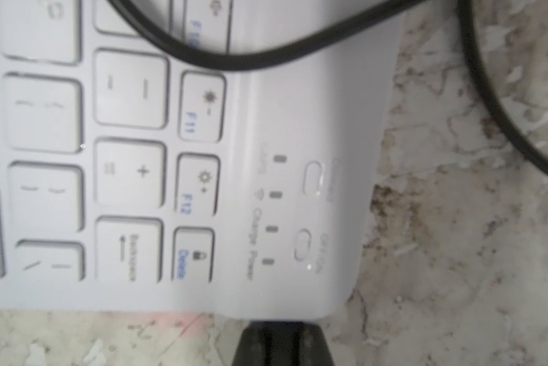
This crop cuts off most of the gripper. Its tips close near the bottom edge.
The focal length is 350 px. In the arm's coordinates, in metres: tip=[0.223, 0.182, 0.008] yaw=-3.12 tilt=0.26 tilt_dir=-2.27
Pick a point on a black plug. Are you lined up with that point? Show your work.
Black plug: at (281, 347)
Going straight down, the gripper lands at: (273, 349)
Offset right in the picture ≈ 0.001 m
Offset up in the picture ≈ 0.002 m
Picture right, in the arm's axes = (cos(yaw), sin(yaw)) = (cos(-3.12), sin(-3.12)) = (-1.000, -0.022)
Picture up, in the arm's axes = (-sin(yaw), cos(yaw)) = (0.022, -1.000)
Move = offset right × picture right + offset up × picture up = 0.001 × (-1.000, -0.022) + 0.002 × (0.022, -1.000) = (-0.001, -0.002) m
Target = tip + move = (0.223, 0.182) + (-0.001, -0.002) = (0.222, 0.180) m
Distance to move = √((-0.001)² + (-0.002)²) = 0.002 m
Lined up (within 0.02 m)? 0.002 < 0.02, so yes
